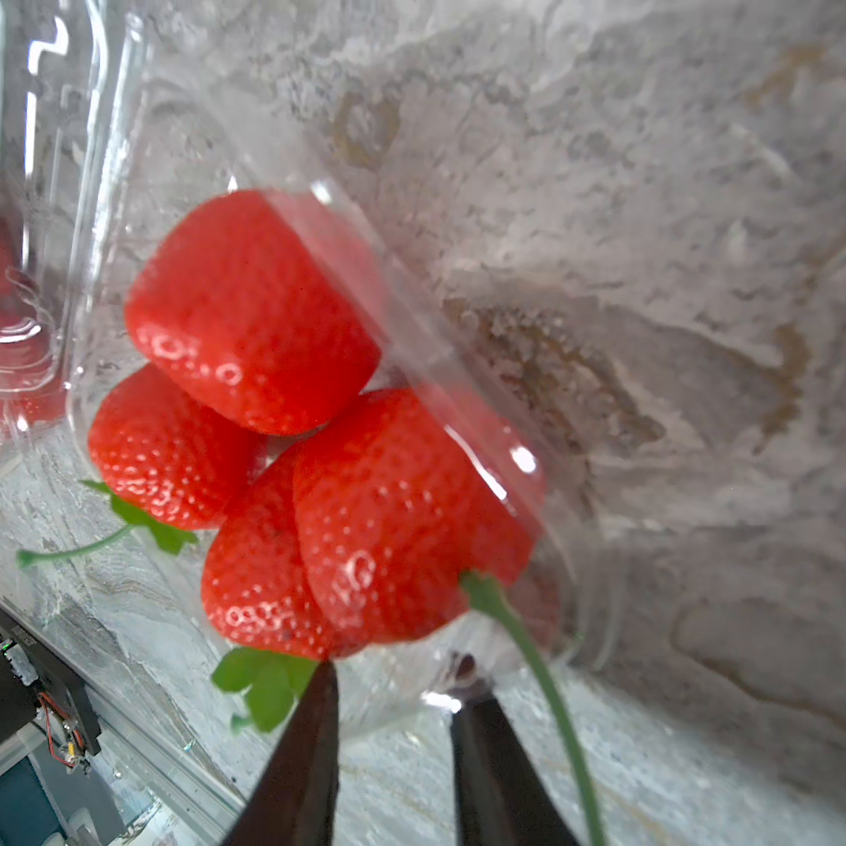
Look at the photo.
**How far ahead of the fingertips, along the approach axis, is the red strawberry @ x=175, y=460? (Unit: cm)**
1.8

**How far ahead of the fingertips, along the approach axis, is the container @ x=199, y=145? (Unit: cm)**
6.2

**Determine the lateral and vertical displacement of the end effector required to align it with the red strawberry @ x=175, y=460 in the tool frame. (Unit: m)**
0.045 to the left / 0.039 up

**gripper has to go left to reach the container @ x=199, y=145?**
yes

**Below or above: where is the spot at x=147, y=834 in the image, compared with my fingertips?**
below

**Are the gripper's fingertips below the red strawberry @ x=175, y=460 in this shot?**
yes

